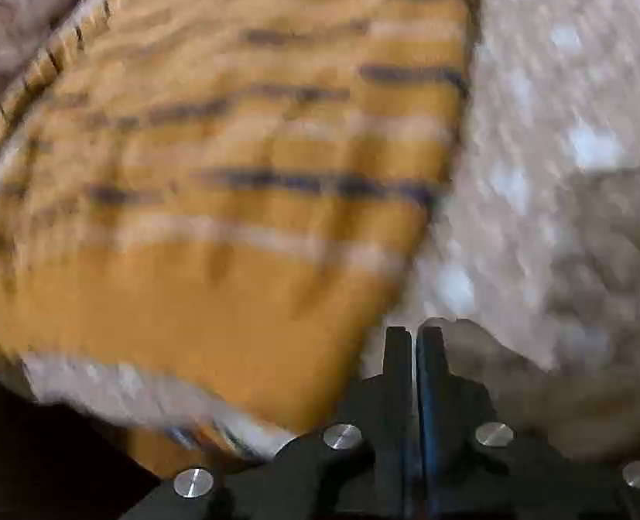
| estimated depth of the spot at pixel (324, 393) (centimeters) | 12.8 |
| the spot at pixel (59, 26) camera depth (centimeters) | 69.6 |
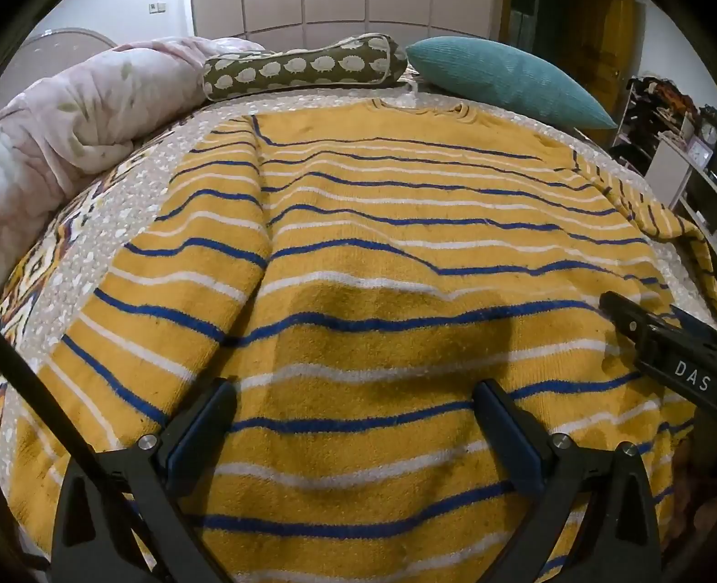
| estimated depth of the spot at pixel (538, 375) (centimeters) | 9.7 |
| the spot at pixel (449, 218) camera depth (centimeters) | 16.3 |
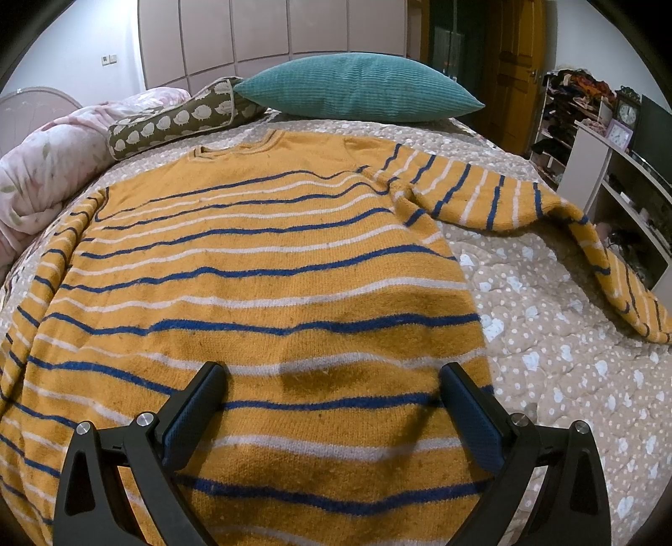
| estimated depth of the spot at pixel (226, 178) (centimeters) | 22.6 |
| the spot at pixel (400, 175) camera depth (centimeters) | 22.0 |
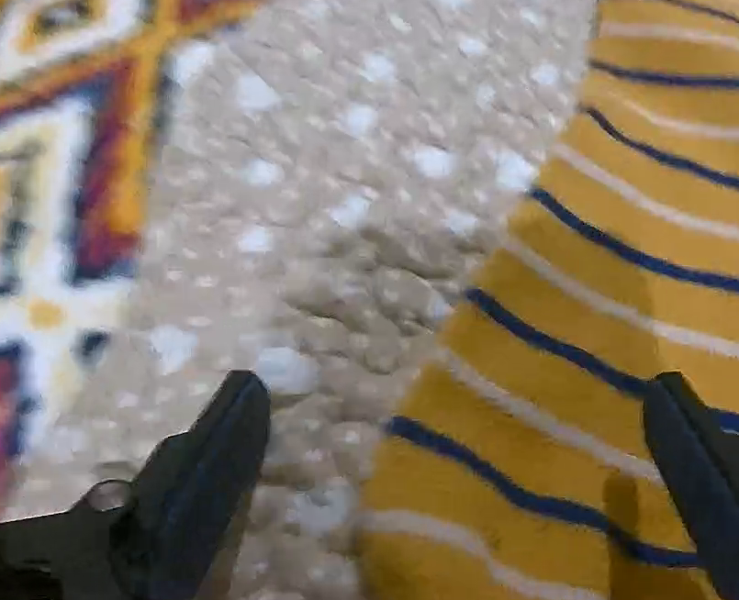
| estimated depth of the spot at pixel (73, 77) (centimeters) | 19.8 |
| the spot at pixel (431, 13) camera depth (centimeters) | 20.8 |
